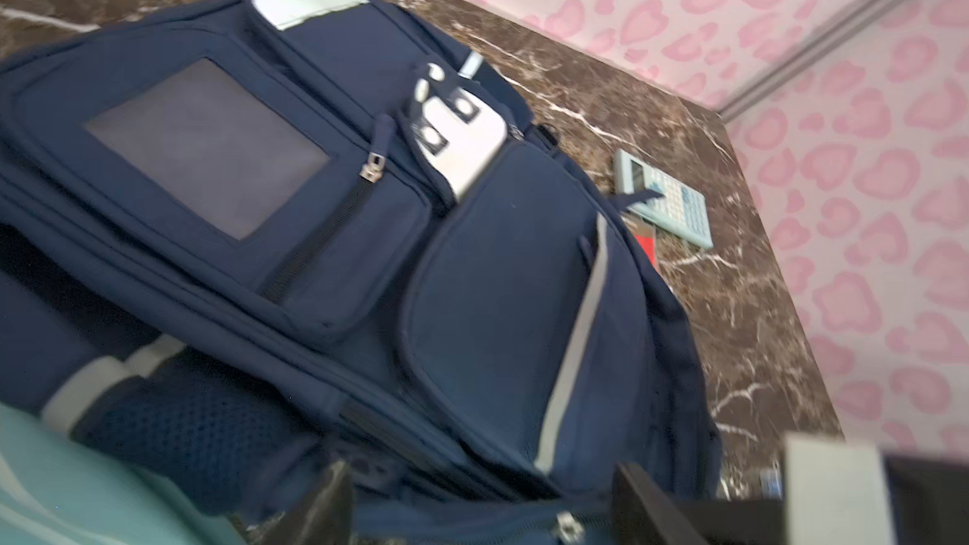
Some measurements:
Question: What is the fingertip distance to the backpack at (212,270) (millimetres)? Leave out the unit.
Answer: 150

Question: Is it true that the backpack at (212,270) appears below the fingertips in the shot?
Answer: no

